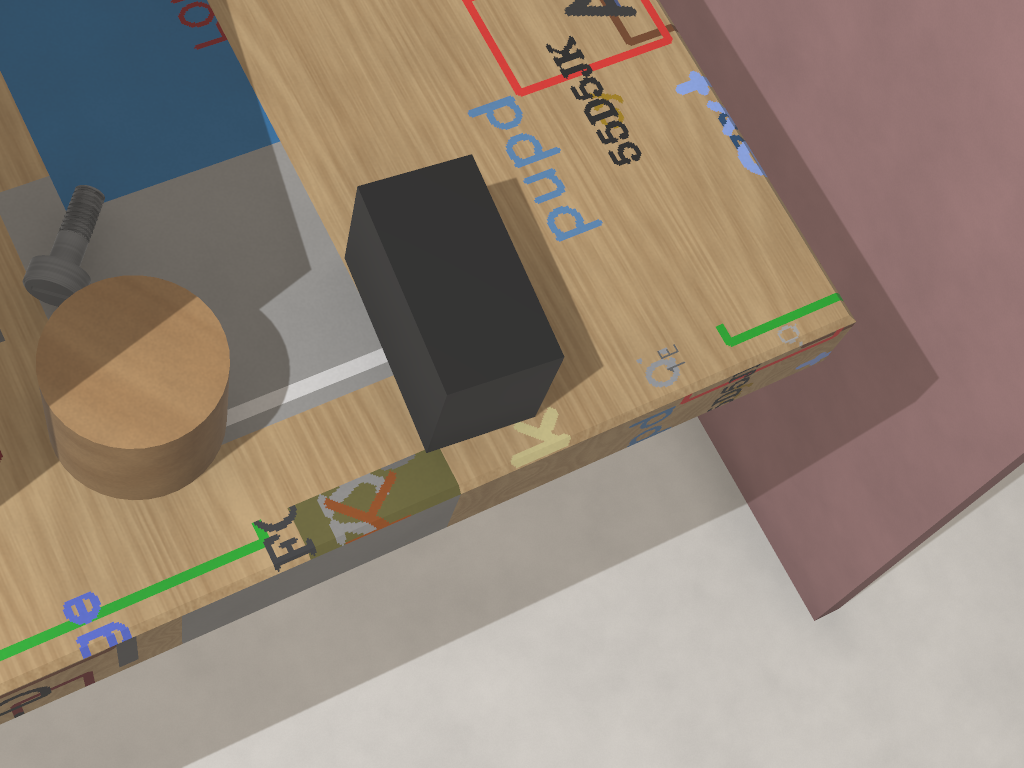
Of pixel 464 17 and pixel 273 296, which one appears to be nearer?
pixel 273 296

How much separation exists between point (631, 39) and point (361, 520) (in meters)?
0.16

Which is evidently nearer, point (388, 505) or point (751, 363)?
point (388, 505)

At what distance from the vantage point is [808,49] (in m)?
0.88

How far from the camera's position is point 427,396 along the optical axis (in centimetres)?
40.8

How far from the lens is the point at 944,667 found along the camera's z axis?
1.12 m

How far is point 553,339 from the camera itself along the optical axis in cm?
40.2

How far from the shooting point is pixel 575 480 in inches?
44.46

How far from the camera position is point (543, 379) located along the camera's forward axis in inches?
16.13

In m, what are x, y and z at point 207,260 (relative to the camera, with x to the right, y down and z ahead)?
(-0.078, -0.031, 0.436)

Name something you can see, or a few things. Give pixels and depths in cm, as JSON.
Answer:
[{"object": "bolt", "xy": [66, 251], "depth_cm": 41.8}]

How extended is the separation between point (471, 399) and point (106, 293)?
0.09 meters

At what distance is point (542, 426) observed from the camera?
0.43 metres

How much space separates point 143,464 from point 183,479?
2.1 cm

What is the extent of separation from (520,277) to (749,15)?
21.65 inches

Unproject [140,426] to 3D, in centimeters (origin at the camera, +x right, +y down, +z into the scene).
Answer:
(-8.2, 0.9, 37.9)

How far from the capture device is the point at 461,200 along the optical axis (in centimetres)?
41.2

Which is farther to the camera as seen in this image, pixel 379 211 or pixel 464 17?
pixel 464 17
